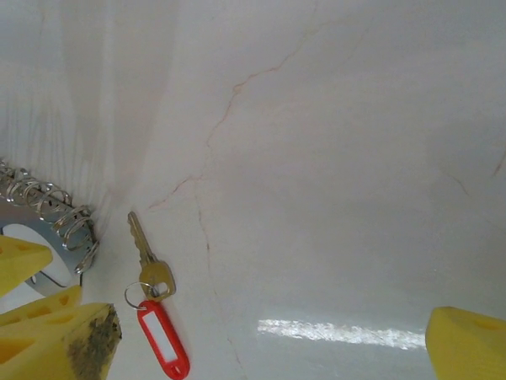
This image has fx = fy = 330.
Would a gripper starting at the right edge of the image have less or more risk of hitting the red tag @ column 154, row 320 than one at the left edge?
(A) more (B) less
(B)
Annotating this image, I draw a line starting at the gripper and ending at the red tag @ column 154, row 320. Does it head left or right?
(A) left (B) right
(A)
